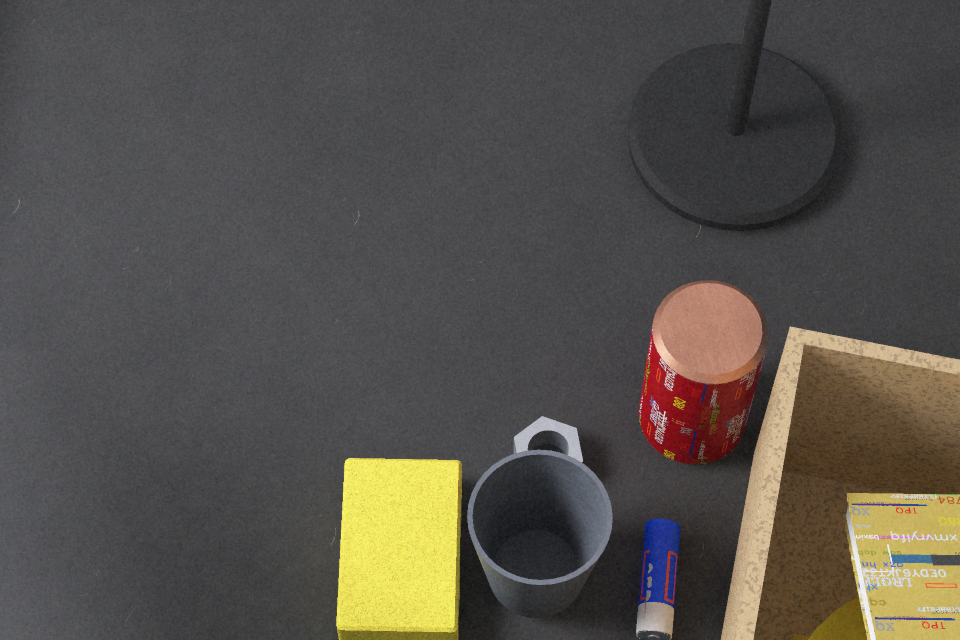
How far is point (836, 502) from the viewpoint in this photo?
51.62 inches

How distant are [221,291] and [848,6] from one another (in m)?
0.469

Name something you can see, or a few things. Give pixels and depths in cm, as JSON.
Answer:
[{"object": "battery", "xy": [658, 580], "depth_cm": 126.9}]

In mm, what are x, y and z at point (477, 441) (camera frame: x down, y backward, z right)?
(74, -1332, -2)

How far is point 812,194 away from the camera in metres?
1.396

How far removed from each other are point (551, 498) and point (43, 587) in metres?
0.306

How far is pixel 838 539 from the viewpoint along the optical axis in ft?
4.266

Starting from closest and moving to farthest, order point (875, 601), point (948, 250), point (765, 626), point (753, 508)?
point (875, 601)
point (753, 508)
point (765, 626)
point (948, 250)

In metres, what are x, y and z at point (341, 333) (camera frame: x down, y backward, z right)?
(0.008, -1.366, -0.087)

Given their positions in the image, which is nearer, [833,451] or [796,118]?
[833,451]

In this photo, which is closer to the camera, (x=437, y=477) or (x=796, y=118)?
(x=437, y=477)

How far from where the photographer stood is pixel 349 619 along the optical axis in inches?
49.02

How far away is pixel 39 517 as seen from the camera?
130.9 centimetres

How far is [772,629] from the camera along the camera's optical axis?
1.274m

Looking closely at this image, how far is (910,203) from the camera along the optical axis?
1.410 metres

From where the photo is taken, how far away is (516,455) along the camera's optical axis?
1232 mm

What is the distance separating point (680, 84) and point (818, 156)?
0.338ft

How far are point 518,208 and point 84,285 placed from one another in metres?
0.282
